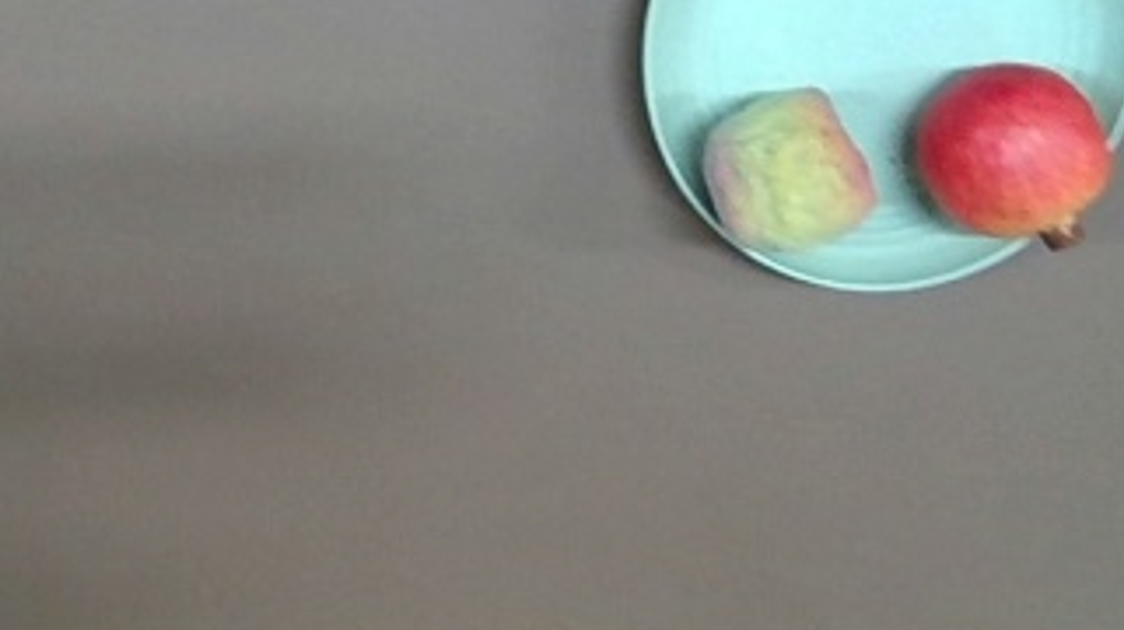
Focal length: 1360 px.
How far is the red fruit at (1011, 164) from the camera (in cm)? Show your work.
Actual size ≈ 7.2 cm
Edge pixels: (994, 232), (1035, 69)
Apparent size = √((1035 - 994)² + (232 - 69)²) = 168 px
Depth = focal length × actual size / apparent size = 1360 × 7.2 / 168 = 58.3 cm
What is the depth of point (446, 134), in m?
0.648
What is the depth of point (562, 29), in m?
0.635
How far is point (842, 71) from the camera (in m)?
0.632
